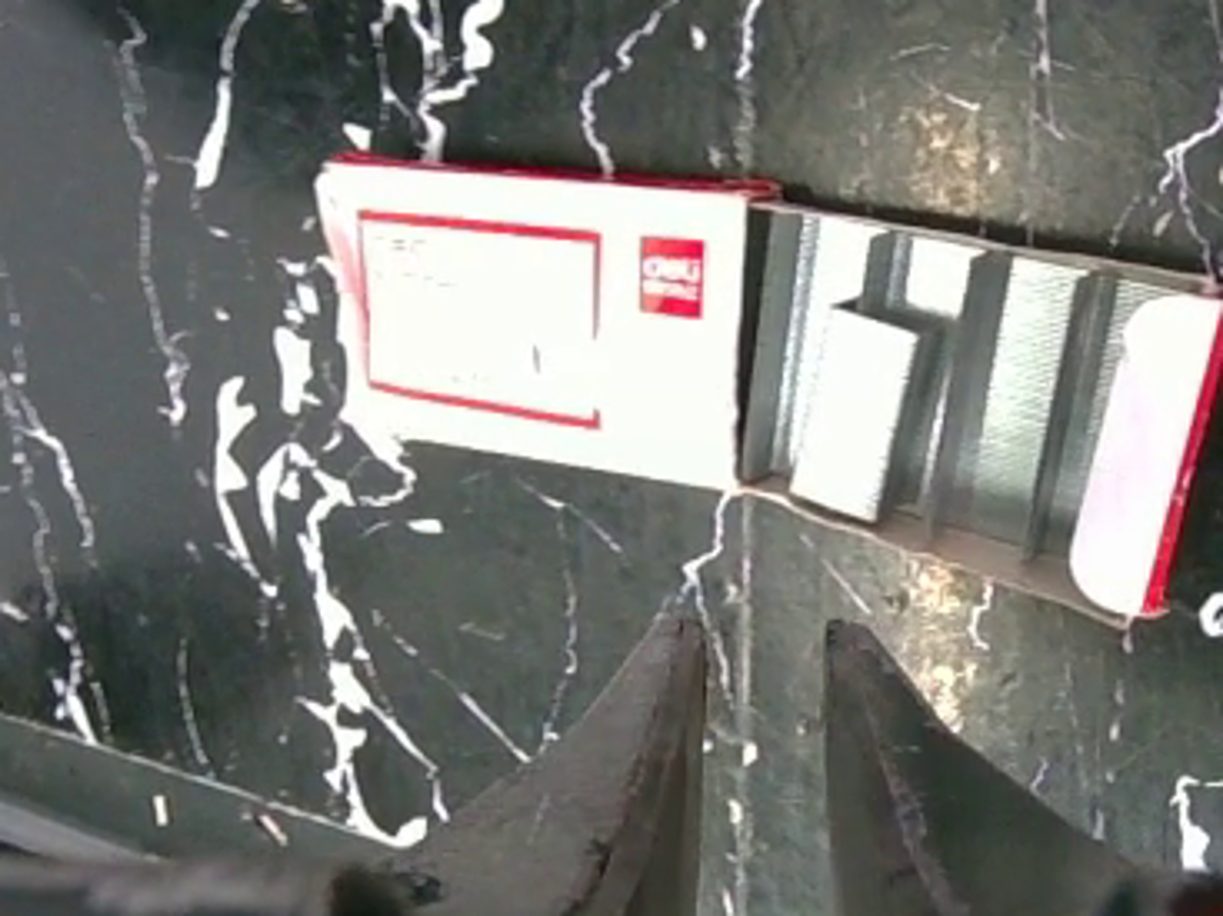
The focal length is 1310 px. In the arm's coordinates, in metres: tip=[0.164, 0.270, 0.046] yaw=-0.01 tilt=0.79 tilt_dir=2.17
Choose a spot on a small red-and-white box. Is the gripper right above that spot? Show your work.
Small red-and-white box: at (778, 388)
Spot straight below the gripper: (893, 582)
Offset right in the picture ≈ -0.013 m
Offset up in the picture ≈ 0.026 m
Picture right, in the arm's axes = (cos(yaw), sin(yaw)) = (cos(-0.01), sin(-0.01)) = (1.000, -0.010)
Picture up, in the arm's axes = (-sin(yaw), cos(yaw)) = (0.010, 1.000)
Move = offset right × picture right + offset up × picture up = -0.013 × (1.000, -0.010) + 0.026 × (0.010, 1.000) = (-0.013, 0.026) m
Target = tip + move = (0.164, 0.270) + (-0.013, 0.026) = (0.151, 0.296) m
Distance to move = √((-0.013)² + 0.026²) = 0.029 m
Lined up (within 0.02 m)? 0.029 ≥ 0.02, so no
